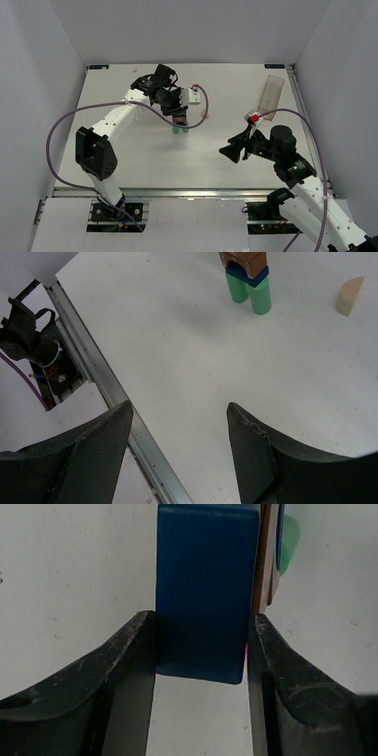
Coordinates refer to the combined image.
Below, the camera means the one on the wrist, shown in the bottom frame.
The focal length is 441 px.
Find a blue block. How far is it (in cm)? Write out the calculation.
Location: (203, 581)
Edge pixels: (157, 579), (252, 589)
Span in the image = sqrt((252 - 157)^2 + (589 - 579)^2) = 96 px
True span: about 3.0 cm
Distance = focal length * true span / span in the image = 441 * 3.0 / 96 = 13.8 cm
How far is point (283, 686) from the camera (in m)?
0.09
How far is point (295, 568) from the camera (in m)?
0.30
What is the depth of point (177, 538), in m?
0.13
